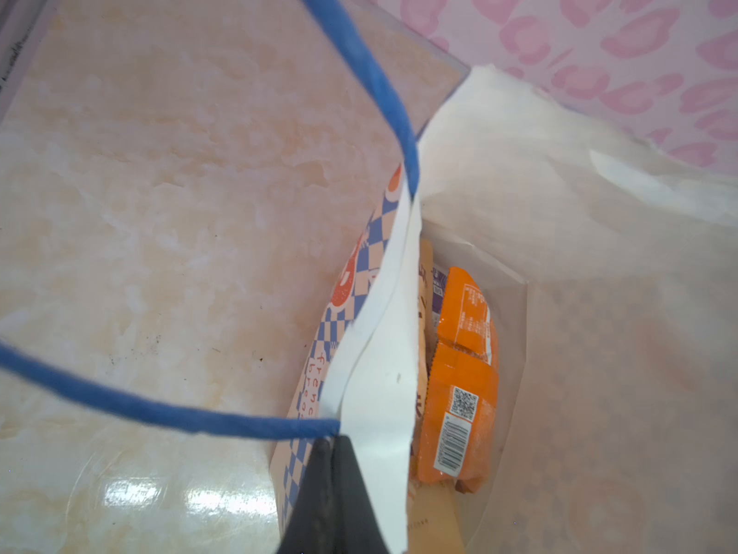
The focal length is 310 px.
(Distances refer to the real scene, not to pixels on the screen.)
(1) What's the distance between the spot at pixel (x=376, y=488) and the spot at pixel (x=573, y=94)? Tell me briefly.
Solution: ~23.2 inches
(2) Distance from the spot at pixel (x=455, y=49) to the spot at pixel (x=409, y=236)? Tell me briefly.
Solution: Estimated: 19.1 inches.
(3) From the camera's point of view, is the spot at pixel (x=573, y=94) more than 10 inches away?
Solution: yes
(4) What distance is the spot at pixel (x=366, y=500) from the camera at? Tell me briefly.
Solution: 2.7 inches, roughly.
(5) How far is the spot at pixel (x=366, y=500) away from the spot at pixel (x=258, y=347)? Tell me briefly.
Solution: Approximately 10.1 inches.
